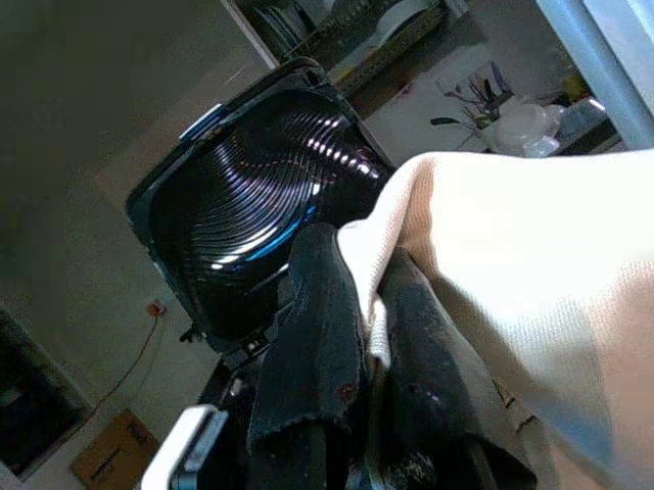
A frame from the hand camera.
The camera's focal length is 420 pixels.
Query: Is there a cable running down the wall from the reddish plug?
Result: Yes, a thin cable runs down the wall from it.
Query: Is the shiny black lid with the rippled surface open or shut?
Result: Open
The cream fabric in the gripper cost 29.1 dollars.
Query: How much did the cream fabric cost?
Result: 29.1 dollars
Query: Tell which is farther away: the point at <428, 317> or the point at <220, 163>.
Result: the point at <220, 163>
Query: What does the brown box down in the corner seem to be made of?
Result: It seems to be made of cardboard.
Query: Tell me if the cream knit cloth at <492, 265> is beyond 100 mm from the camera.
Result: no
